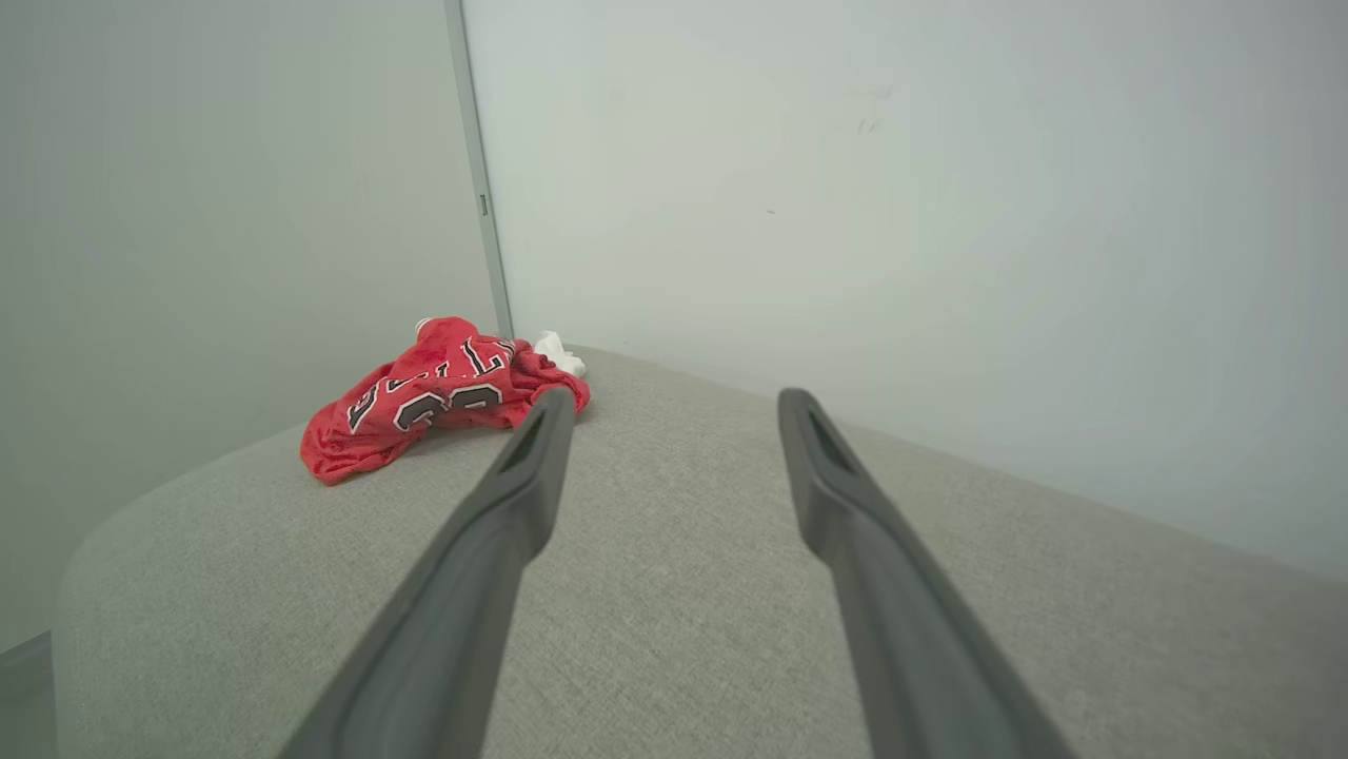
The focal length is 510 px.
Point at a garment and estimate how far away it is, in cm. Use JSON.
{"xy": [432, 394], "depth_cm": 40.4}
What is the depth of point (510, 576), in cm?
7.4
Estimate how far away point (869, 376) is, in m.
0.599
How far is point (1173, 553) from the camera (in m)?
0.305
